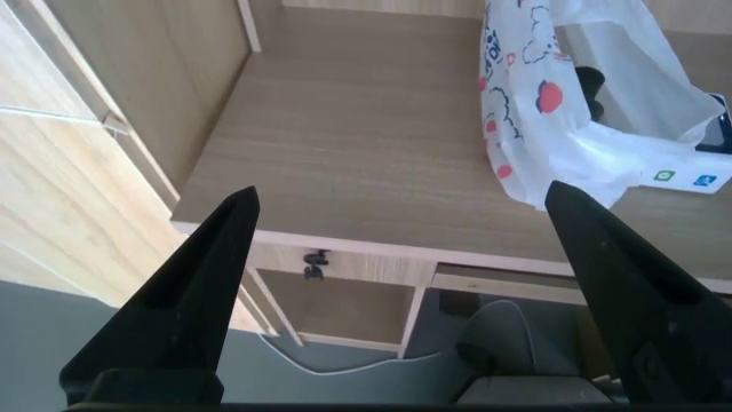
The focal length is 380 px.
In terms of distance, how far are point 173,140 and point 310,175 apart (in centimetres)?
17.7

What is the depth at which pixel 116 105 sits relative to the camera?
37.6 centimetres

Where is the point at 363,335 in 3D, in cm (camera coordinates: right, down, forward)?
(0.0, 31.1, 95.0)

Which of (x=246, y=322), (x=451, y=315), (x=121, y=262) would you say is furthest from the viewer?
(x=451, y=315)

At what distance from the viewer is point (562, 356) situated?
1.020 m

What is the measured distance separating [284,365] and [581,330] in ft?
2.717

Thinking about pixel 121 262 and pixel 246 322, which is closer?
pixel 121 262

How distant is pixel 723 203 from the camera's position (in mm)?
458

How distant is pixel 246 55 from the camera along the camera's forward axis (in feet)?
2.001

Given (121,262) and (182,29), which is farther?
(121,262)

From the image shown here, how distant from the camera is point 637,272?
87 millimetres

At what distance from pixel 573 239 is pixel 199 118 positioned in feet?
1.685

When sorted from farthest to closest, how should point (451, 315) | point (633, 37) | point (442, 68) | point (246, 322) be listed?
1. point (451, 315)
2. point (246, 322)
3. point (442, 68)
4. point (633, 37)

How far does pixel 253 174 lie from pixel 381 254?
190mm

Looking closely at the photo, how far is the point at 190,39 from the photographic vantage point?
1.545 ft

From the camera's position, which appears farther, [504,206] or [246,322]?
[246,322]

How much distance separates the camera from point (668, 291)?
86mm

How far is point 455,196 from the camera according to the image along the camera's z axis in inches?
17.95

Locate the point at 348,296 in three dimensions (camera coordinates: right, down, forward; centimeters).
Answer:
(-3.9, 22.4, 100.2)

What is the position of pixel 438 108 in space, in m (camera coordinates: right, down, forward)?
(0.109, -0.151, 0.543)

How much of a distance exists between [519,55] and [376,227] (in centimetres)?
22.9

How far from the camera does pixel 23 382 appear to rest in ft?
3.471

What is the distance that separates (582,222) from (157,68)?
46.4 centimetres
